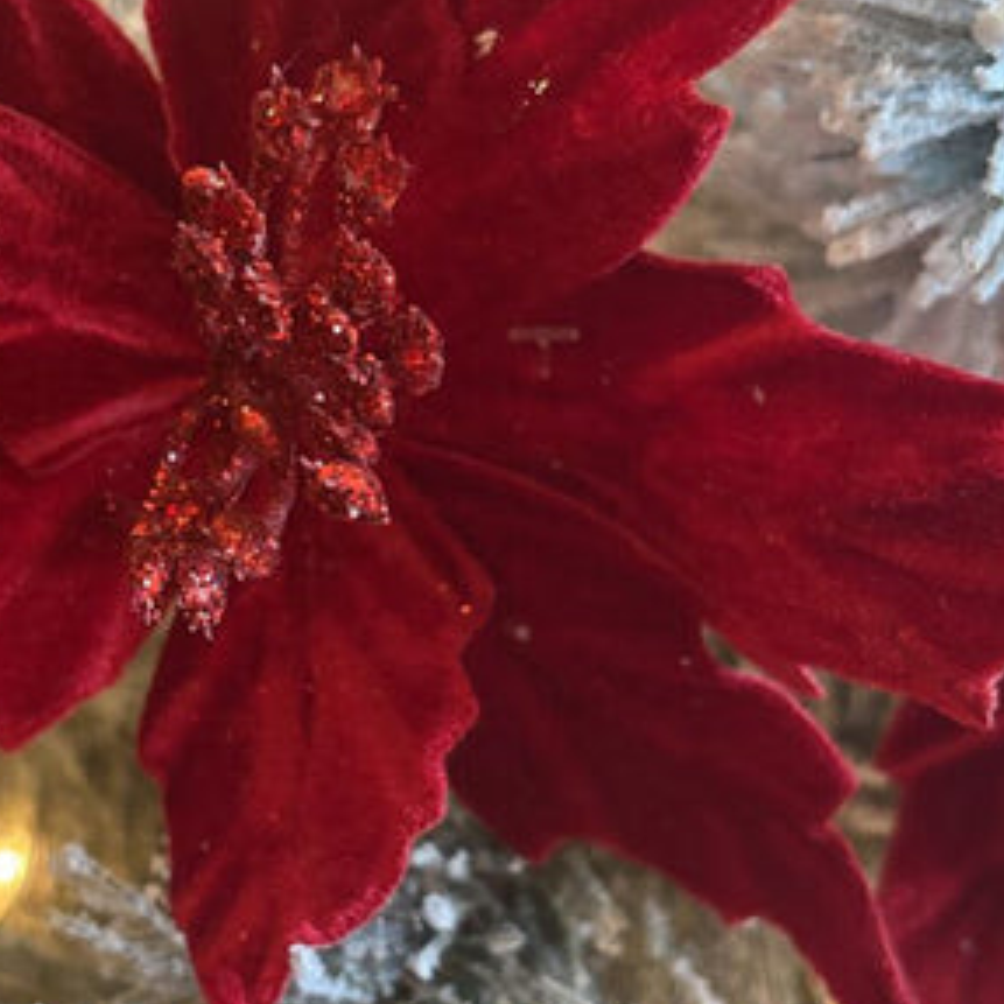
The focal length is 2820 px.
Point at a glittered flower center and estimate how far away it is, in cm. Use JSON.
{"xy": [285, 344], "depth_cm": 38.4}
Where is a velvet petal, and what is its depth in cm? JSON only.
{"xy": [830, 491], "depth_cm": 38.3}
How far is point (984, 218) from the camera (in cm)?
42.6
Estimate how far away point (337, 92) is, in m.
0.378
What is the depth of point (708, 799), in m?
0.423
